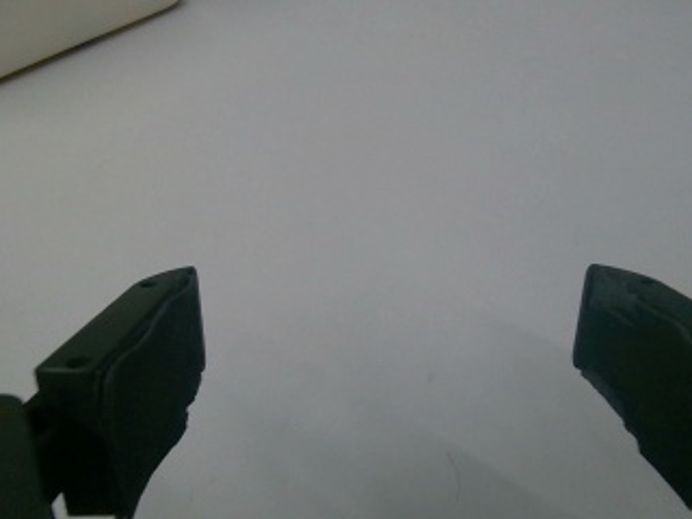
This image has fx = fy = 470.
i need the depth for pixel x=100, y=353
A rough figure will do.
about 66 mm

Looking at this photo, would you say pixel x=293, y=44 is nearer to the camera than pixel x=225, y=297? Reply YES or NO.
NO

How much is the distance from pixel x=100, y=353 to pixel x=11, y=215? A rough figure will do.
about 195 mm

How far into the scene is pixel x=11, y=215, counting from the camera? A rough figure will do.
about 217 mm

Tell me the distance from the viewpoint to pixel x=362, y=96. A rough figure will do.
about 268 mm

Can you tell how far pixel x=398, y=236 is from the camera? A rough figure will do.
about 185 mm

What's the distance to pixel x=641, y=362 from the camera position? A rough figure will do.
about 77 mm

